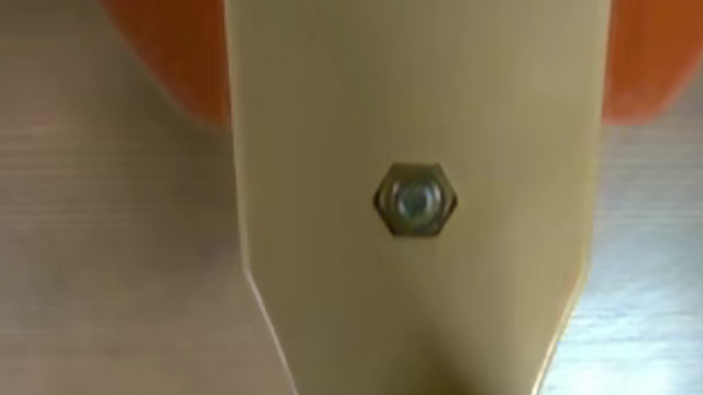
Q1. between point (90, 164) and point (495, 16) which is further from camera
A1. Point (90, 164)

Q2. Given point (293, 187) and point (104, 265), return the one farther from the camera.
A2. Point (104, 265)

Q3. the depth at point (679, 196), in inches? A rough figure will do.
A3. Approx. 7 in

Q4. Now find how far point (104, 265) is from point (342, 142). Use inches. A rough figure will do.
A4. Approx. 5 in

Q5. i need the depth for point (403, 281)
Use inches. A rough figure will do.
A5. Approx. 3 in

